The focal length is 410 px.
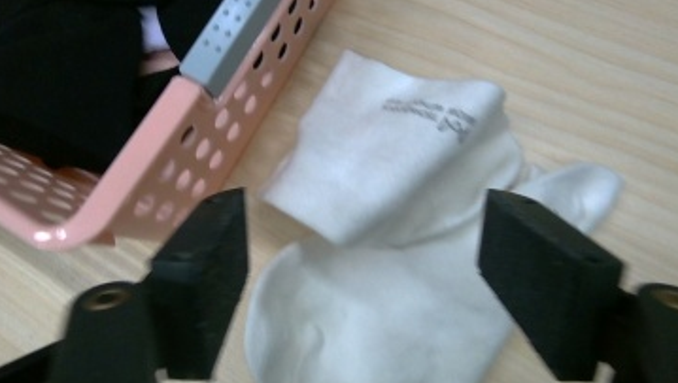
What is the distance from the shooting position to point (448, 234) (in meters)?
0.19

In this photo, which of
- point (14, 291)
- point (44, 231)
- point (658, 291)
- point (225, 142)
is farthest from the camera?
point (14, 291)

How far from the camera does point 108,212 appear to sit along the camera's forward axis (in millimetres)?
117

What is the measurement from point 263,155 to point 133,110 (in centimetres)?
6.7

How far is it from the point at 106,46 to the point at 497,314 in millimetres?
226

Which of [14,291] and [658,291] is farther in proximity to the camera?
[14,291]

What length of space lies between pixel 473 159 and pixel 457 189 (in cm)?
1.5

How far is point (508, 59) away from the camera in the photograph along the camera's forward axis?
20.3 cm

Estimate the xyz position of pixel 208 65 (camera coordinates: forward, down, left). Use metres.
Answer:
(0.125, -0.039, 0.040)

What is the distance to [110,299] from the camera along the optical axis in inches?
2.55

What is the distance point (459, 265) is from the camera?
18.2 centimetres

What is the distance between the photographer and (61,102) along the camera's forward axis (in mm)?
195

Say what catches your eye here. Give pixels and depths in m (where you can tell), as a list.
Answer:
- pink basket (165, 155)
- white socks (403, 249): 0.186 m

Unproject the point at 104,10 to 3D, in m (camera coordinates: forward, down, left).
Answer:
(0.208, -0.094, 0.121)

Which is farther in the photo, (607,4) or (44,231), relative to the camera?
(607,4)

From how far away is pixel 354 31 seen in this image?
21.6cm

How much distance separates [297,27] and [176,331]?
16.3 centimetres

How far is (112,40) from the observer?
0.21 metres
